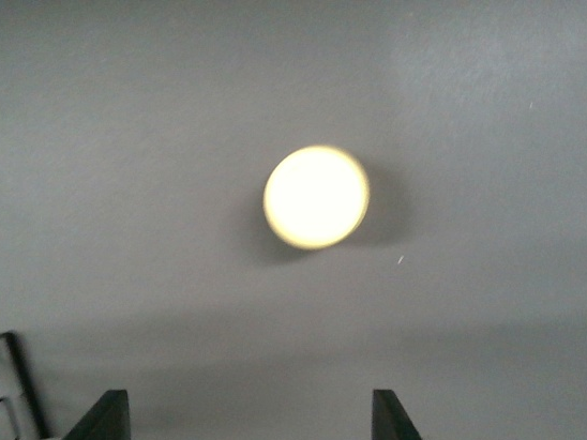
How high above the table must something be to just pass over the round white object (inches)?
It reaches 3.3 inches.
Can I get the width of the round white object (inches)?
Close to 2.4 inches.
